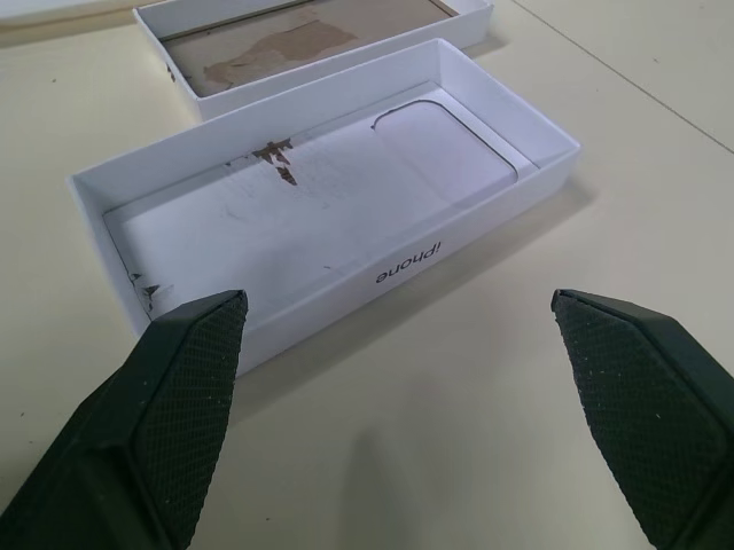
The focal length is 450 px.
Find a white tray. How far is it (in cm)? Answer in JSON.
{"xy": [398, 157], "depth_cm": 23.5}
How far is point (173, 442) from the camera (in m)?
0.064
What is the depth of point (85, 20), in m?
0.292
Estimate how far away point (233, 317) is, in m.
0.094
